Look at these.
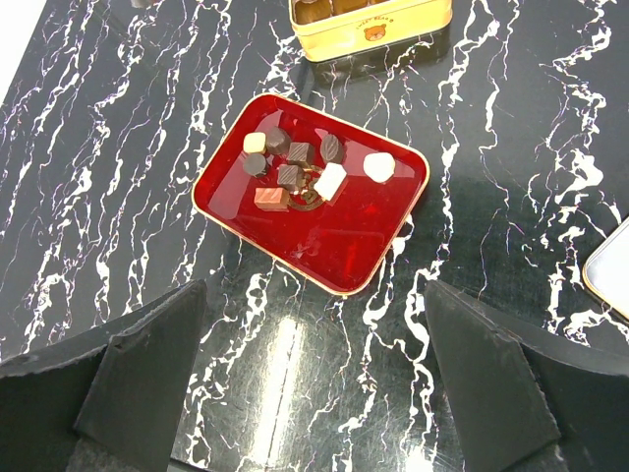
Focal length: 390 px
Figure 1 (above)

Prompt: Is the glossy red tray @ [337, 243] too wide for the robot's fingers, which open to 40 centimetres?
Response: no

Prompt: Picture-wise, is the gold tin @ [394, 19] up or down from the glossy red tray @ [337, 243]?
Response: up

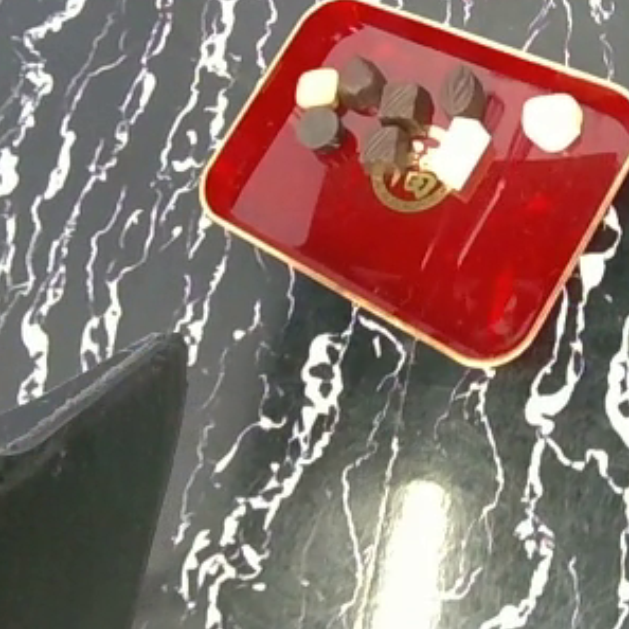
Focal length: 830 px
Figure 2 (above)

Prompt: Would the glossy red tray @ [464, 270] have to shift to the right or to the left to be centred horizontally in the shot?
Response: left

